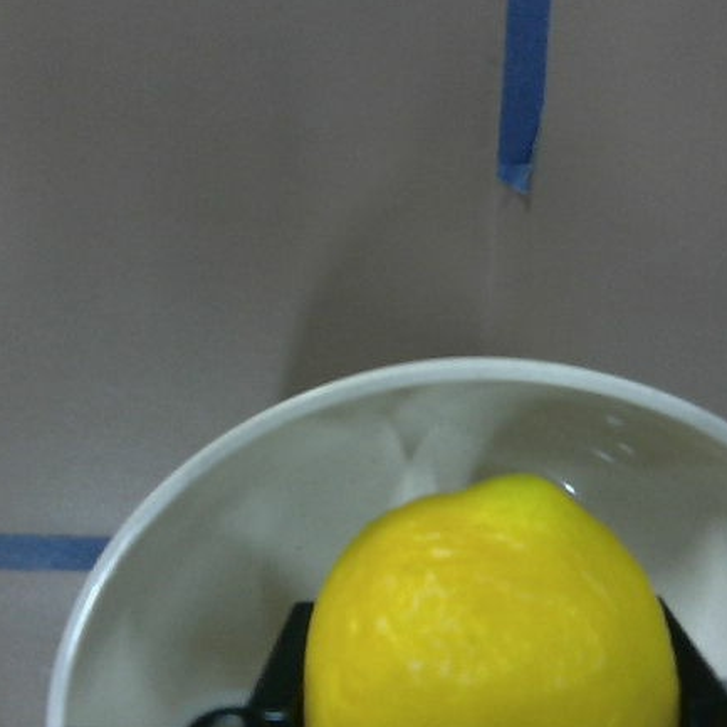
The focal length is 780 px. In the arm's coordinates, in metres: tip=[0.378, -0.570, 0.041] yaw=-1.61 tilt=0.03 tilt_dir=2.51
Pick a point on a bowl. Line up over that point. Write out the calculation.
Bowl: pixel (392, 432)
Spot straight below the gripper: (473, 637)
Error right in the image ~ -0.019 m
Error up in the image ~ 0.030 m
Image right, in the arm's axes = (cos(yaw), sin(yaw)) = (cos(-1.61), sin(-1.61)) = (-0.039, -0.999)
Image up, in the arm's axes = (-sin(yaw), cos(yaw)) = (0.999, -0.039)
Move = error right * image right + error up * image up = -0.019 * (-0.039, -0.999) + 0.030 * (0.999, -0.039) = (0.031, 0.018) m
New position = tip + move = (0.378, -0.570) + (0.031, 0.018) = (0.409, -0.552) m
Length of the move = sqrt(0.031**2 + 0.018**2) = 0.036 m
Already lined up (within 0.02 m)? 0.036 >= 0.02, so no
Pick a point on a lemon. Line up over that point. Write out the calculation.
Lemon: pixel (486, 625)
Spot straight below the gripper: (473, 637)
Error right in the image ~ 0.000 m
Error up in the image ~ 0.013 m
Image right, in the arm's axes = (cos(yaw), sin(yaw)) = (cos(-1.61), sin(-1.61)) = (-0.039, -0.999)
Image up, in the arm's axes = (-sin(yaw), cos(yaw)) = (0.999, -0.039)
Move = error right * image right + error up * image up = 0.000 * (-0.039, -0.999) + 0.013 * (0.999, -0.039) = (0.013, -0.001) m
New position = tip + move = (0.378, -0.570) + (0.013, -0.001) = (0.391, -0.571) m
Length of the move = sqrt(0.013**2 + (-0.001)**2) = 0.013 m
Already lined up (within 0.02 m)? 0.013 < 0.02, so yes
